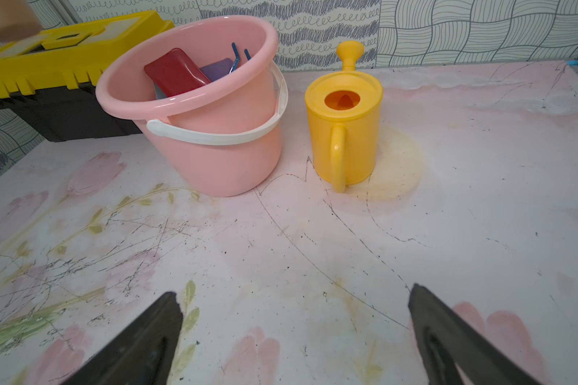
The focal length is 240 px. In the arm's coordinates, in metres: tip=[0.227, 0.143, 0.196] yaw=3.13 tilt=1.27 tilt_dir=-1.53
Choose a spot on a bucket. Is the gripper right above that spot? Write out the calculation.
Bucket: at (212, 128)
Going straight down, the gripper lands at: (325, 377)
Offset right in the picture ≈ -0.094 m
Offset up in the picture ≈ 0.178 m
Picture right, in the arm's axes = (cos(yaw), sin(yaw)) = (cos(3.13), sin(3.13)) = (-1.000, 0.012)
Picture up, in the arm's axes = (-sin(yaw), cos(yaw)) = (-0.012, -1.000)
Move = offset right × picture right + offset up × picture up = -0.094 × (-1.000, 0.012) + 0.178 × (-0.012, -1.000) = (0.092, -0.179) m
Goal = tip + move = (0.227, 0.143) + (0.092, -0.179) = (0.319, -0.036) m
Length of the move = √(0.092² + (-0.179)²) = 0.201 m
Lined up (within 0.02 m)? 0.201 ≥ 0.02, so no
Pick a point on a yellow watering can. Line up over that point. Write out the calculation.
Yellow watering can: at (344, 96)
Going straight down, the gripper lands at: (325, 377)
Offset right in the picture ≈ 0.054 m
Offset up in the picture ≈ 0.241 m
Picture right, in the arm's axes = (cos(yaw), sin(yaw)) = (cos(3.13), sin(3.13)) = (-1.000, 0.012)
Picture up, in the arm's axes = (-sin(yaw), cos(yaw)) = (-0.012, -1.000)
Move = offset right × picture right + offset up × picture up = 0.054 × (-1.000, 0.012) + 0.241 × (-0.012, -1.000) = (-0.057, -0.240) m
Goal = tip + move = (0.227, 0.143) + (-0.057, -0.240) = (0.170, -0.097) m
Length of the move = √((-0.057)² + (-0.240)²) = 0.247 m
Lined up already (within 0.02 m)? 0.247 ≥ 0.02, so no
